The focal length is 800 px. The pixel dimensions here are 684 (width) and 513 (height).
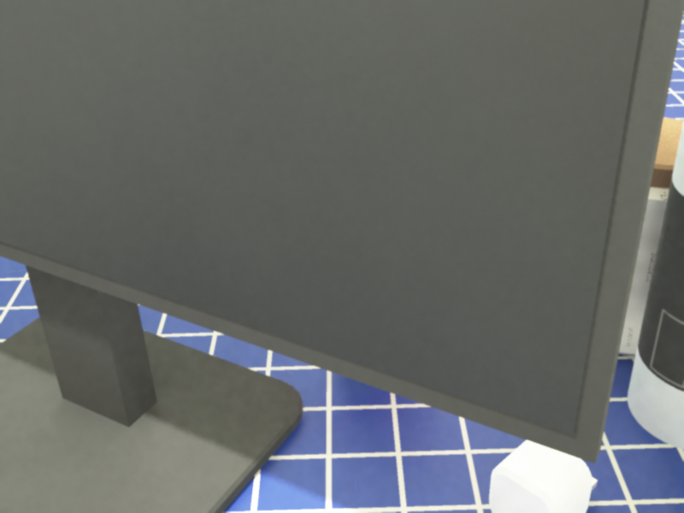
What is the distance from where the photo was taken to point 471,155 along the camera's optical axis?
26.1cm

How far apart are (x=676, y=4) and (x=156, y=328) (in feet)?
1.448

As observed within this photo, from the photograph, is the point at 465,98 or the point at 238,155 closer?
the point at 465,98

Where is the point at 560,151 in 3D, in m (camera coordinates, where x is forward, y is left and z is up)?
(0.245, -0.067, 0.032)

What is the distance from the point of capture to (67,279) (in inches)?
16.33

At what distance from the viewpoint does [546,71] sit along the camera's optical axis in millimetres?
235

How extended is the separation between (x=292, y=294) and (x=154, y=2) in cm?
12.6

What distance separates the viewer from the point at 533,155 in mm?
250

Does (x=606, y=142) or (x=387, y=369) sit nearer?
(x=606, y=142)

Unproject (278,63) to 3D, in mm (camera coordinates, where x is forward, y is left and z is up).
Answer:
(282, 22, 68)

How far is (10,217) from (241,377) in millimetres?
173

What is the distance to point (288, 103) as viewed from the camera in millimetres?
288

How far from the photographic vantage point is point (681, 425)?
45.2 centimetres

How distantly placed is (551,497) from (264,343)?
0.157 metres

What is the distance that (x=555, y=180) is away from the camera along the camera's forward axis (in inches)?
9.84

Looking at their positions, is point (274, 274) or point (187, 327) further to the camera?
point (187, 327)

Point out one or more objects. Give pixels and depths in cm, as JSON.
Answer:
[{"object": "plug", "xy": [540, 482], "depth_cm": 38.9}]

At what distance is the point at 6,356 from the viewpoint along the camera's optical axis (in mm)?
536
